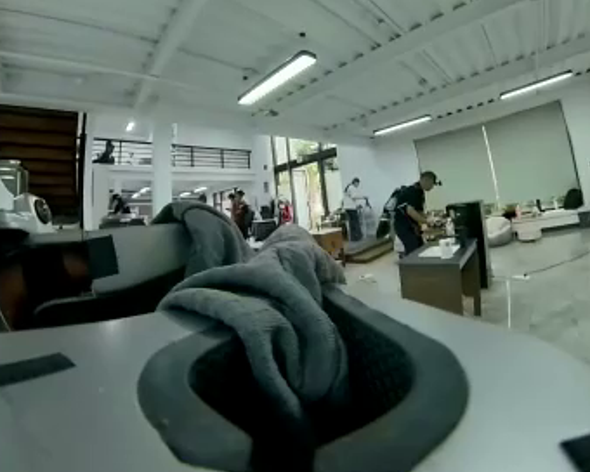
How far does point (82, 28) lie from the point of view of this shot?
Answer:
1.45m
How far does point (342, 7) lie from the point of view of this shot?
Answer:
1.62m
How far does point (308, 42) lie from the point of view of this shot?
Answer:
2.13m
How far does point (406, 111) lie from the point of view of this shot?
Answer:
3.94m
How far does point (136, 37) lie from the point of view of this shot?
Answer:
1.74m
